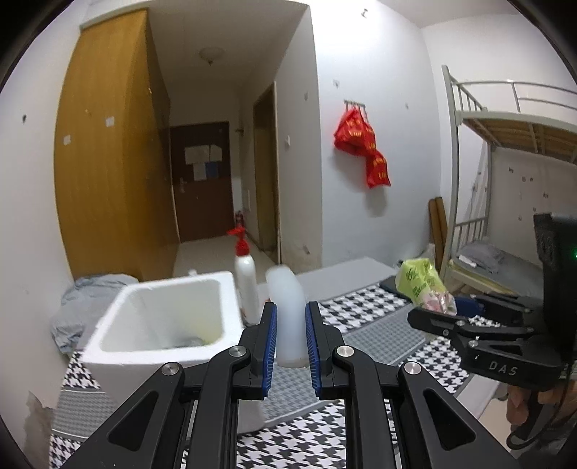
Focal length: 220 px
<question>Check whether the distance from the camera to the surface at (302,128) exceeds 2 m.</question>
<answer>no</answer>
<question>Check whether the distance from the camera to the surface at (223,252) exceeds 2 m.</question>
<answer>yes</answer>
<question>Check whether the distance from the camera to the surface at (258,200) exceeds 1.4 m.</question>
<answer>yes</answer>
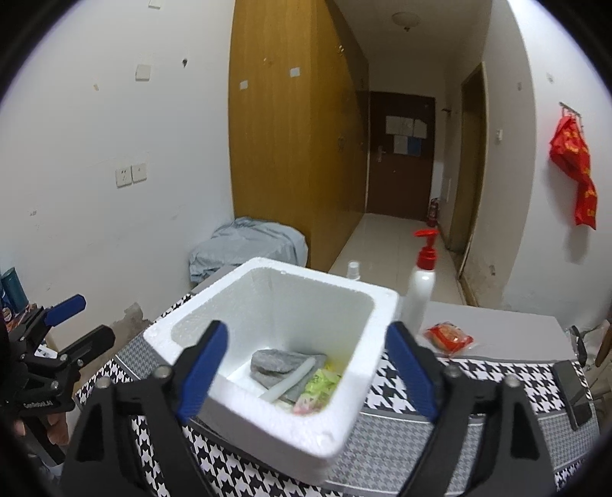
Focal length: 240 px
<question>Check whether the distance from the camera to the surface at (283,260) exceeds 2 m.</question>
<answer>no</answer>
<question>Check whether the distance from the camera to the surface at (109,202) exceeds 2 m.</question>
<answer>no</answer>
<question>Check whether the distance from the camera to the surface at (495,350) exceeds 0.5 m.</question>
<answer>no</answer>
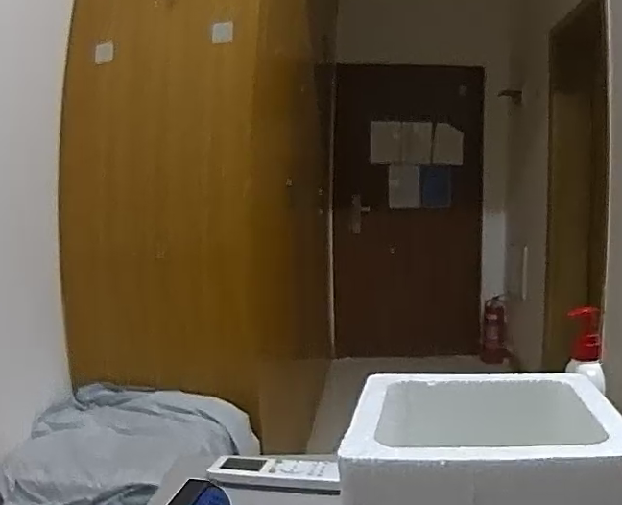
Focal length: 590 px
<question>Check whether the distance from the camera to the surface at (119,489) exceeds 0.53 m.</question>
<answer>yes</answer>
<question>Check whether the distance from the camera to the surface at (359,85) exceeds 9 m.</question>
<answer>no</answer>
<question>Check whether the distance from the camera to the surface at (109,436) exceeds 0.8 m.</question>
<answer>yes</answer>
